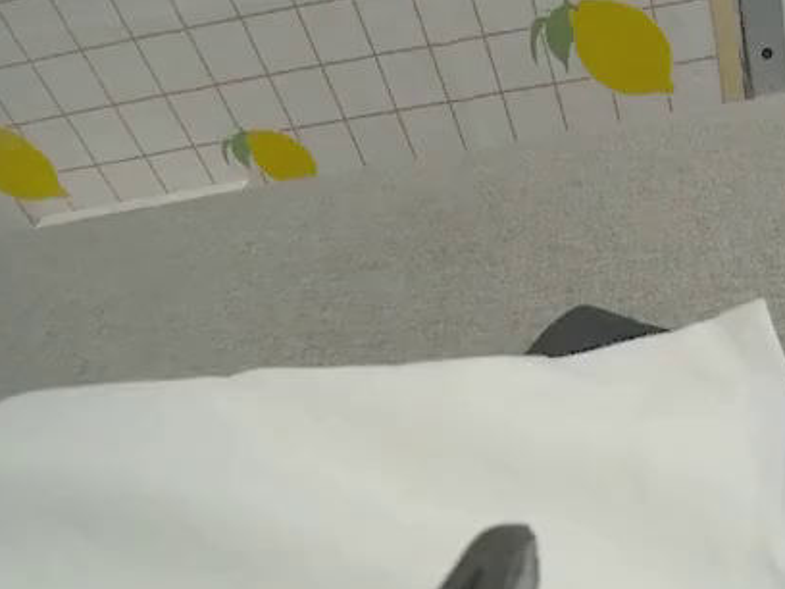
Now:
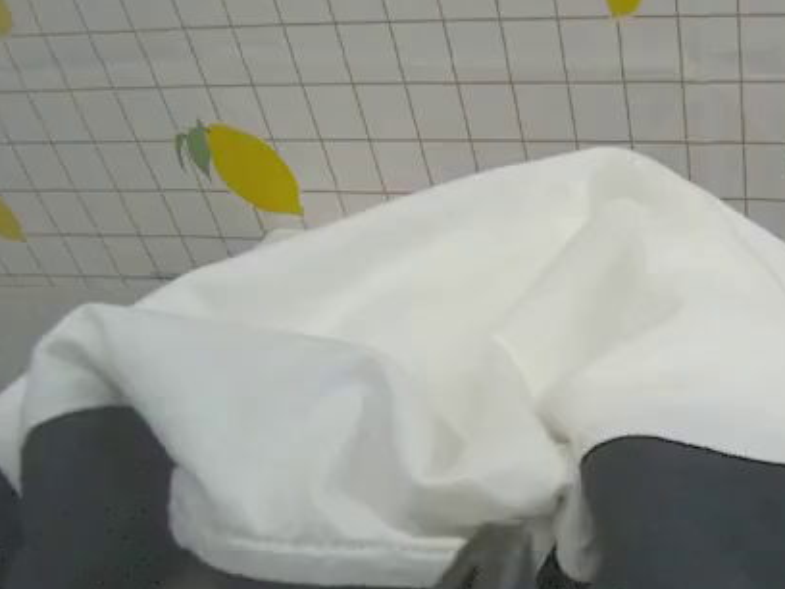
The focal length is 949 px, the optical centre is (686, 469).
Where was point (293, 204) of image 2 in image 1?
[55, 188]
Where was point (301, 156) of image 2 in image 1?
[49, 137]
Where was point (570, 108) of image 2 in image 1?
[307, 33]
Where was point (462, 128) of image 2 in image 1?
[206, 73]
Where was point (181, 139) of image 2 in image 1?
out of view
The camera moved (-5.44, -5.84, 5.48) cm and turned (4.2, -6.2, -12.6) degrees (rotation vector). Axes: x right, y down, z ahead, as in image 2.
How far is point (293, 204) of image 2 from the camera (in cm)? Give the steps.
Match in image 1: (55, 188)
Lens distortion: too large to triangulate
Estimated depth ≈ 93.4 cm
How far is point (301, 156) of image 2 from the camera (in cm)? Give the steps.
Match in image 1: (49, 137)
Lens distortion: too large to triangulate
Estimated depth ≈ 89.7 cm
